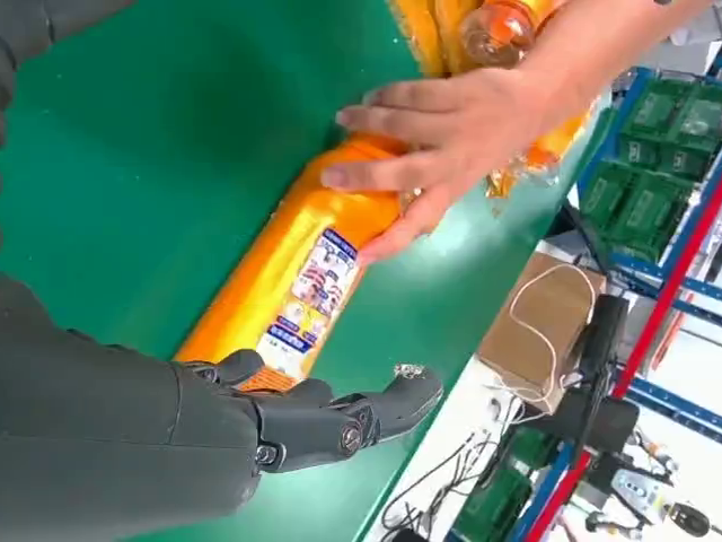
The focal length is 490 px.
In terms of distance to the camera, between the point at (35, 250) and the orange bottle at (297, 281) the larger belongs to the orange bottle at (297, 281).
